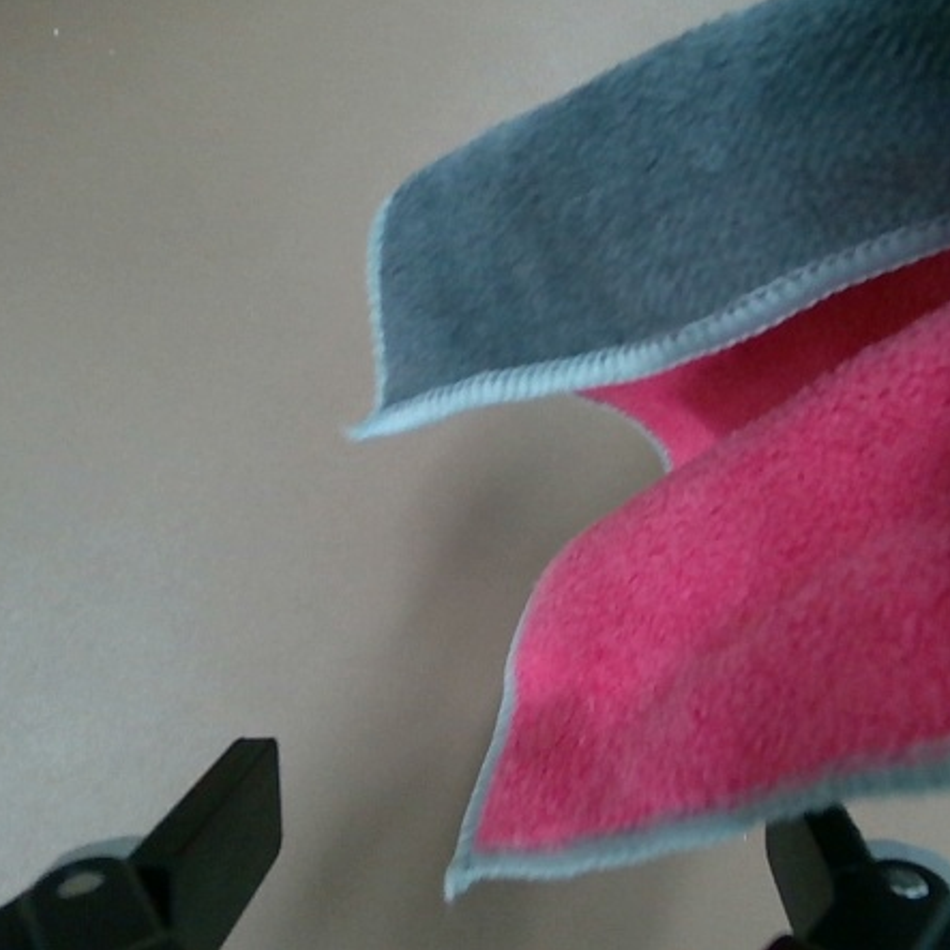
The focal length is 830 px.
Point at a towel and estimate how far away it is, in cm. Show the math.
Position in the image: (876, 131)
Edges: (770, 3), (931, 784)
Span in the image = √((931 − 770)² + (784 − 3)²) = 797 px
True span ≈ 11.6 cm
Distance from the camera = focal length × true span / span in the image = 830 × 11.6 / 797 = 12.1 cm
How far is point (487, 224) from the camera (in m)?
0.16
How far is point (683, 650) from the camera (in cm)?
15.5
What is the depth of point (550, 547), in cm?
39.6
